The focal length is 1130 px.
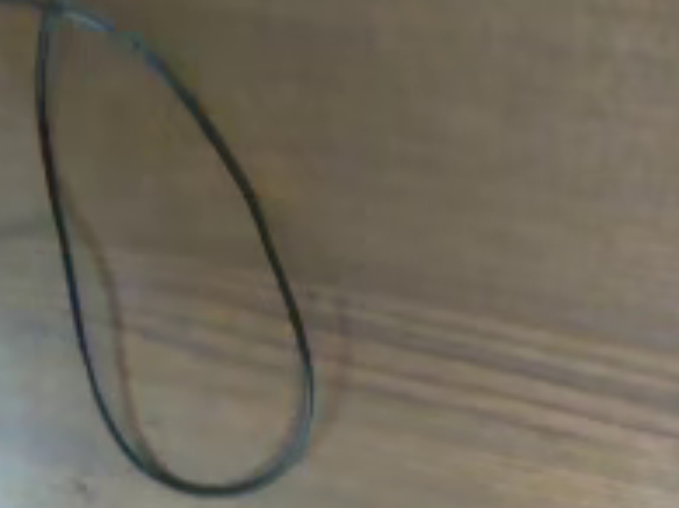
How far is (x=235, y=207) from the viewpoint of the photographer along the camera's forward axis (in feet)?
1.470

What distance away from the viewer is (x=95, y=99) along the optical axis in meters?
0.467

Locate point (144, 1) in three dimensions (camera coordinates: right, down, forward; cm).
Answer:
(-7.9, -10.2, 45.9)

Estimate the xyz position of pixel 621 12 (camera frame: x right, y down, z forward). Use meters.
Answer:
(0.099, -0.085, 0.397)

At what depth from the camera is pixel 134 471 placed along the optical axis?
1.534 feet

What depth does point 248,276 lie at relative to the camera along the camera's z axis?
0.447 meters

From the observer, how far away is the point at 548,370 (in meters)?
0.409

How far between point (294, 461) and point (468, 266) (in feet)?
0.341

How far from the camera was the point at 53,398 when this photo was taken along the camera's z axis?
1.571ft

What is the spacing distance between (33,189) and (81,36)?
6.7 cm

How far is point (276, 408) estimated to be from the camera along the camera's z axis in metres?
0.445

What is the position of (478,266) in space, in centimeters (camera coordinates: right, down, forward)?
(5.1, 0.5, 41.6)

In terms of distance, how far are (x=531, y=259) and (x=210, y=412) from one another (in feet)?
0.470

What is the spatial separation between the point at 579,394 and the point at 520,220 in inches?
2.61

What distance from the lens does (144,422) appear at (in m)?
0.465

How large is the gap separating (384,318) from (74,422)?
144mm

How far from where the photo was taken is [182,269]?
1.498 ft
